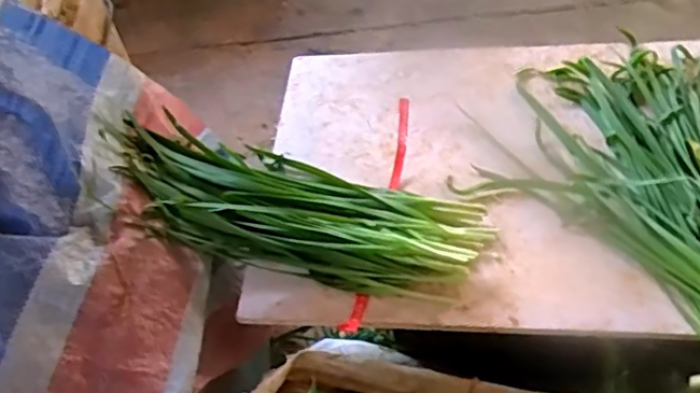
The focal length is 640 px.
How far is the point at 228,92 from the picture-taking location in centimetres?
134.1

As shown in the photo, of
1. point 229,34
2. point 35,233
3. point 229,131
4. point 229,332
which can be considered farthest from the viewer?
point 229,34

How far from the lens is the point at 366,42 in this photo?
1.41 meters

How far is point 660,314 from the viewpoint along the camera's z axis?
0.61 metres

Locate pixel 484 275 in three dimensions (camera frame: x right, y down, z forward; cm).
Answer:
(13.8, 8.1, 66.3)

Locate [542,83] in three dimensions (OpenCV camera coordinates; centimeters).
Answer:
(23.9, -14.1, 80.0)

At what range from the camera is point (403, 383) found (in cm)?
64.7

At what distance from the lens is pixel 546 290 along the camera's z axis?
0.65 m

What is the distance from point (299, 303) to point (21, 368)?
0.27m

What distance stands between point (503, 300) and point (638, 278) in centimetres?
13.2

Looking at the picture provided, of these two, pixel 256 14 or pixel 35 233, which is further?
pixel 256 14

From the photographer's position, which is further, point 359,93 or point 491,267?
point 359,93

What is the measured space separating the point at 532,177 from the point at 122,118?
481mm

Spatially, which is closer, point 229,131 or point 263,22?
point 229,131

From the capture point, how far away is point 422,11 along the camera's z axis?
1455 millimetres

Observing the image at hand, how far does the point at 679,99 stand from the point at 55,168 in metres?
0.70

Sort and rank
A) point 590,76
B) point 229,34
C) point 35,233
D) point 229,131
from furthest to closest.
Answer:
point 229,34
point 229,131
point 590,76
point 35,233

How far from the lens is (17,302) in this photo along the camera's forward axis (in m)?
0.60

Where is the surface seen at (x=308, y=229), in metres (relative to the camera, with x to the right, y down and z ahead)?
(-0.043, 0.035, 0.669)

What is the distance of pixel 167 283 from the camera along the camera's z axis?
65.8 centimetres

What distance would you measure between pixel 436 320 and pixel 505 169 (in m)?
0.21

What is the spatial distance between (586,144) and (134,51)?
42.88 inches

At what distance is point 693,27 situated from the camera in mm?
1266
